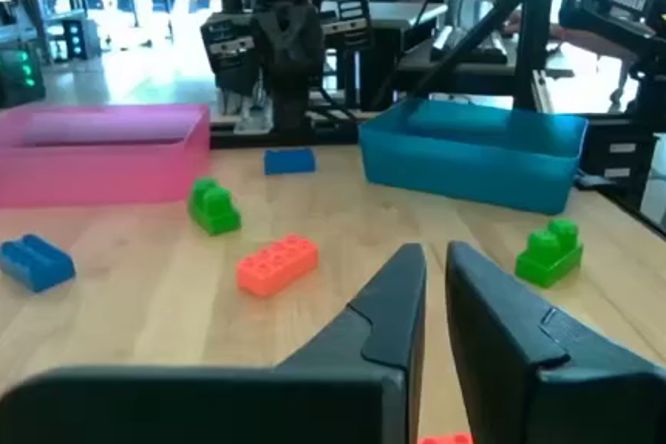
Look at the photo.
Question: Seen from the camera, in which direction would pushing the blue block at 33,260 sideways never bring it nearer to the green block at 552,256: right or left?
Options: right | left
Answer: left

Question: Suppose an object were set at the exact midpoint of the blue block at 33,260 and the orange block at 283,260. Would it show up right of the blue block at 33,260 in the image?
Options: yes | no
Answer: yes

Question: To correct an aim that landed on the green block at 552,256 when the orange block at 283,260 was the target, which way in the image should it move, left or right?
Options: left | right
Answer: left

